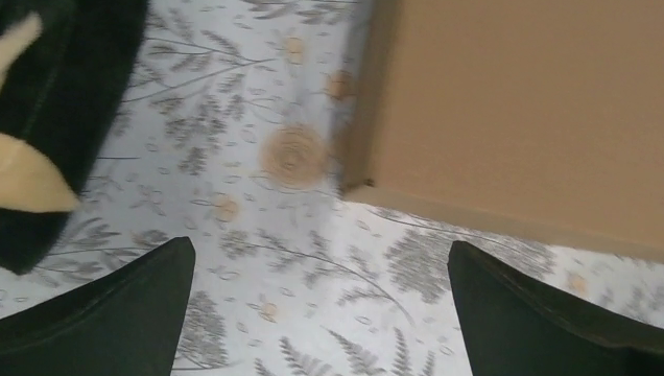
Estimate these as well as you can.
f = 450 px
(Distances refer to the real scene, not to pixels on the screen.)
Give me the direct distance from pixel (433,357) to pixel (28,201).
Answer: 0.256 m
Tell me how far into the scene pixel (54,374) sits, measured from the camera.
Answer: 0.074 m
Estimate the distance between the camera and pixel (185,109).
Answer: 0.269 m
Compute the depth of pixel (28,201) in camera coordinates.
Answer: 0.242 m
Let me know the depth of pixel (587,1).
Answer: 0.255 m
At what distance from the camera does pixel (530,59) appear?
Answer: 0.245 m
